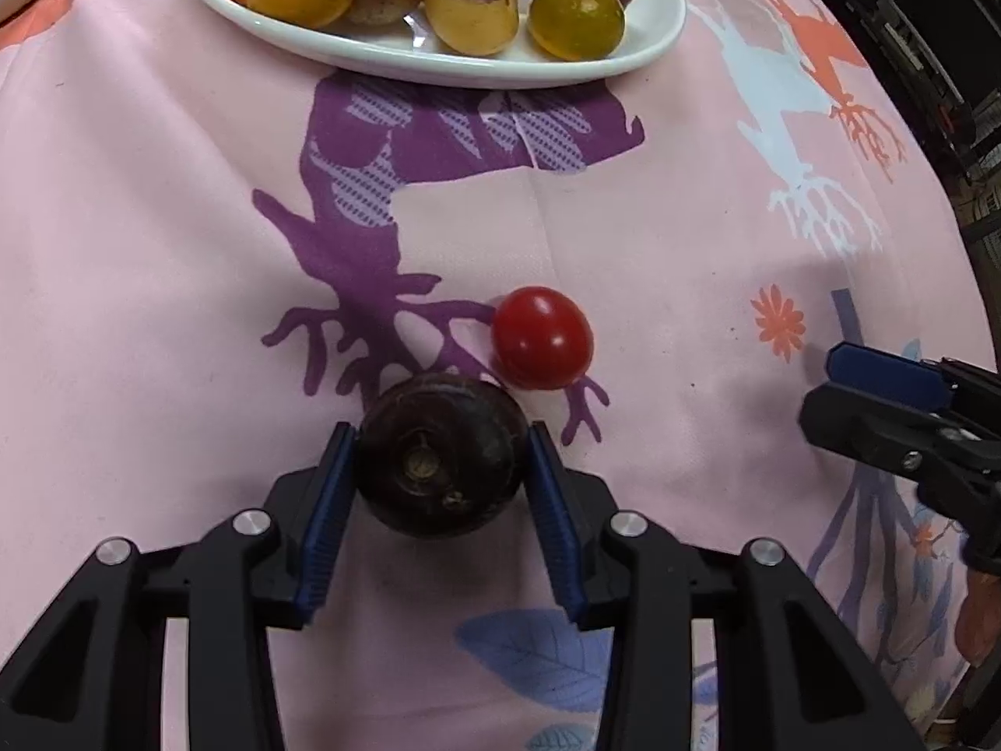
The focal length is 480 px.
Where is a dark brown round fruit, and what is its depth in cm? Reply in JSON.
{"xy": [440, 447], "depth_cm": 10.5}
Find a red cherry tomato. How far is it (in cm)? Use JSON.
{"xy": [539, 331], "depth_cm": 12.5}
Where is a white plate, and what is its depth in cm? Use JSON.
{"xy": [401, 54], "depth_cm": 13.5}
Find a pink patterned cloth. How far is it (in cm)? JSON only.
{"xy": [120, 247], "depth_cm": 13.5}
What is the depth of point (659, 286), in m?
0.163
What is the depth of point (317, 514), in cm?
8.3
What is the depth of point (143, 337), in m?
0.129
